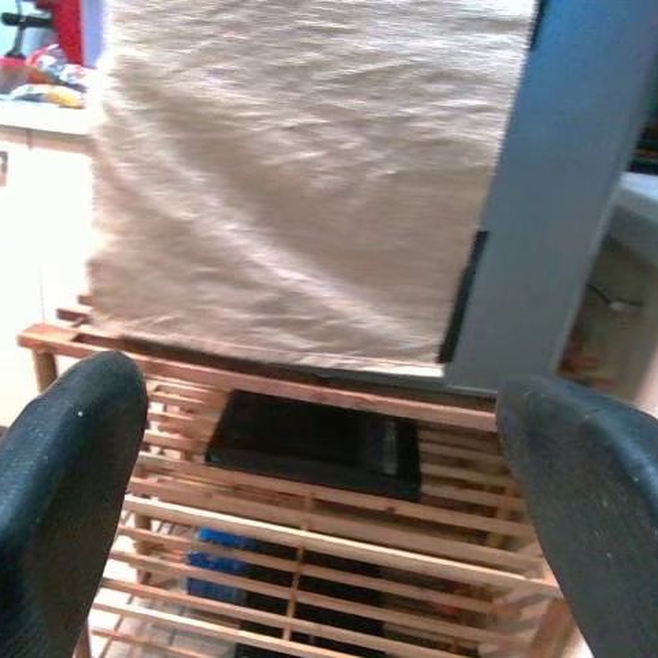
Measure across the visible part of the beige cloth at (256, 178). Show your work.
True span ≈ 29.8 cm
Edges: (95, 174), (487, 186)
Span in the image = √((487 - 95)² + (186 - 174)²) = 392 px
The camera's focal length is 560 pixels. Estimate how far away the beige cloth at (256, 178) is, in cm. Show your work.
Distance from the camera = focal length × true span / span in the image = 560 × 29.8 / 392 = 42.6 cm
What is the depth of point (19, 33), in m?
1.098
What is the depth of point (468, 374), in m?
0.498
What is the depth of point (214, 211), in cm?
44.1
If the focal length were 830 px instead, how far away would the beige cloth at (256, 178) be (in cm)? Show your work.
Distance from the camera = focal length × true span / span in the image = 830 × 29.8 / 392 = 63.1 cm
